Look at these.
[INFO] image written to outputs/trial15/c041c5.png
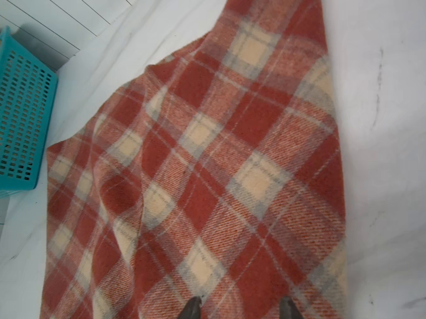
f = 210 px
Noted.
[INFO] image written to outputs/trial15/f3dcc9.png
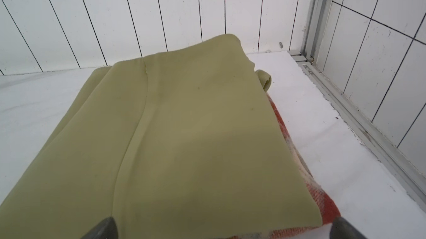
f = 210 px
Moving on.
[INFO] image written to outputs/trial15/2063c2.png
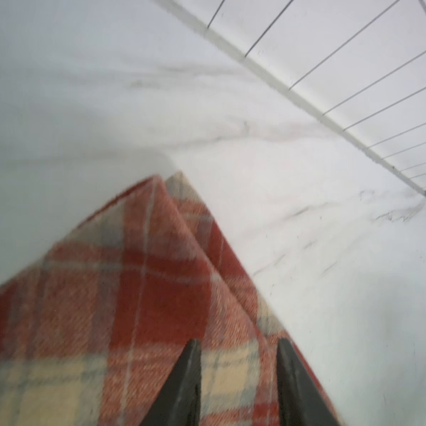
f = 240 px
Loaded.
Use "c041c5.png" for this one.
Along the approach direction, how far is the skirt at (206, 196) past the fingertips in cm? 11.1
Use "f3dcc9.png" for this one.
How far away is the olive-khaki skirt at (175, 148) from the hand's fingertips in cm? 8.4
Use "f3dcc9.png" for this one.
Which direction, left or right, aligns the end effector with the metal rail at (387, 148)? right
